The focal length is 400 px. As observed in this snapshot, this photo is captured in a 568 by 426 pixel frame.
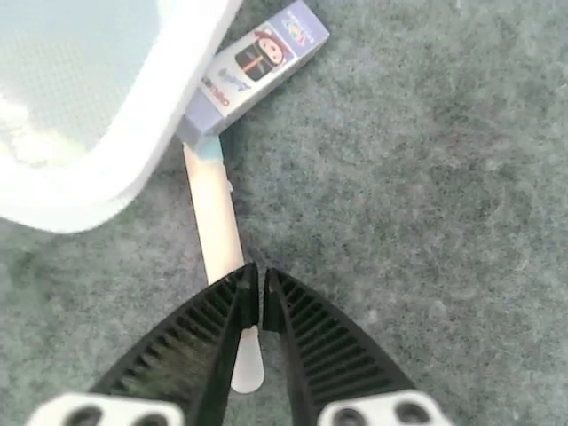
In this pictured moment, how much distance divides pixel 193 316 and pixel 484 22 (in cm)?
15.3

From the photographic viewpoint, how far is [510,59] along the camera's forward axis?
0.512 ft

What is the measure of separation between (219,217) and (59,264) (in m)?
0.057

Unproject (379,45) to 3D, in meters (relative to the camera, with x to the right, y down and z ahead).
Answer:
(0.033, -0.064, 0.153)

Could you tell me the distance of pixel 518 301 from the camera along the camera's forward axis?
5.73 inches

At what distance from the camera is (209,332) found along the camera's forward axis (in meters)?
0.094

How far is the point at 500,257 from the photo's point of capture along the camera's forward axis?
0.482 feet

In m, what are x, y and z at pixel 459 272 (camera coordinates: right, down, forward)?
(0.060, 0.021, 0.145)

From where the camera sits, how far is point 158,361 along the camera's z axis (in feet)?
0.275

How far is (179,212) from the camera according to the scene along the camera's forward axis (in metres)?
0.141

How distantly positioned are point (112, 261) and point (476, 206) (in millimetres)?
131

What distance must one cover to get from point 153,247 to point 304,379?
0.080m

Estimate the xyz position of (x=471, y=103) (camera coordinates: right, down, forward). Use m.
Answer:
(0.068, -0.042, 0.153)

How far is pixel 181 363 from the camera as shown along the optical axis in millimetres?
84

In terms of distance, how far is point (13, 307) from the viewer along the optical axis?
0.133 metres

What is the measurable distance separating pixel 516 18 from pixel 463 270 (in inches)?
4.04

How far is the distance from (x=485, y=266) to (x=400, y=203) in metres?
0.038

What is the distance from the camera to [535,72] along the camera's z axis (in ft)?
0.512
